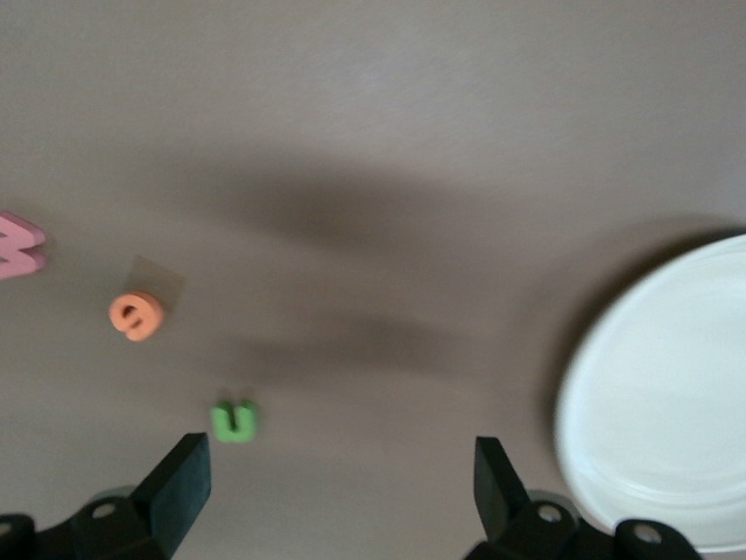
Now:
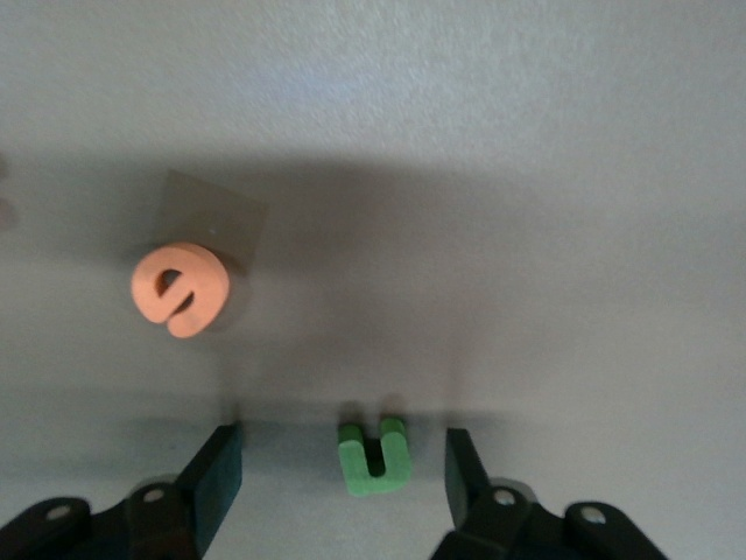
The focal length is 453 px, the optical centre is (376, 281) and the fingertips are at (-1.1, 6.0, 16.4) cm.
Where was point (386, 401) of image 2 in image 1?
[245, 390]
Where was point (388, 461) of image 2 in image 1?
[242, 425]
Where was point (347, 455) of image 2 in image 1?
[218, 417]
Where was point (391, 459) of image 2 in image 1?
[243, 423]
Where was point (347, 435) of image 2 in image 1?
[219, 406]
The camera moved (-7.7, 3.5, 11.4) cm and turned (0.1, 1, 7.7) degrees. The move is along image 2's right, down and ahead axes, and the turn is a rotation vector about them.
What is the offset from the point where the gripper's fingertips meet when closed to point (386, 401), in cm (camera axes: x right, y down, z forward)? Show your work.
Match in image 1: (245, 390)
Lens distortion: small
Without the rotation = (245, 390) rotated by (-0.1, -1, -7.7) degrees = (252, 409)
Shift in x = 252 - 386 = -134 px
Pixels from centre = 252 - 376 = -124 px
Depth = (focal length · move right - pixels from centre · move ahead) / shift = (453 · (-7.7) - (-124) · 11.4) / (-134) = (-3488.1 - (-1413.6)) / (-134) = -2074.5 / (-134) = 15.5 cm
Right of the camera = (x - centre x) · depth / focal length = (386 - 376) · 15.5 / 453 = 0.3 cm
Down from the camera = (y - centre y) · depth / focal length = (401 - 281) · 15.5 / 453 = 4.1 cm
Offset = (right, down, depth) - fingertips = (0.3, 4.1, 15.5) - (-1.1, 6.0, 16.4) = (1.4, -1.9, -0.9) cm
Between the fingers? no
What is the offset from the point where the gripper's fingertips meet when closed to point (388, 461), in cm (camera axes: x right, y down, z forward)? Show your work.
Match in image 1: (242, 425)
Lens distortion: small
Without the rotation = (242, 425) rotated by (-0.1, -1, -7.7) degrees = (254, 444)
Shift in x = 254 - 388 = -134 px
Pixels from centre = 254 - 376 = -122 px
Depth = (focal length · move right - pixels from centre · move ahead) / shift = (453 · (-7.7) - (-122) · 11.4) / (-134) = (-3488.1 - (-1390.8)) / (-134) = -2097.3 / (-134) = 15.7 cm
Right of the camera = (x - centre x) · depth / focal length = (388 - 376) · 15.7 / 453 = 0.4 cm
Down from the camera = (y - centre y) · depth / focal length = (461 - 281) · 15.7 / 453 = 6.2 cm
Offset = (right, down, depth) - fingertips = (0.4, 6.2, 15.7) - (-1.1, 6.0, 16.4) = (1.5, 0.2, -0.7) cm
Between the fingers? yes
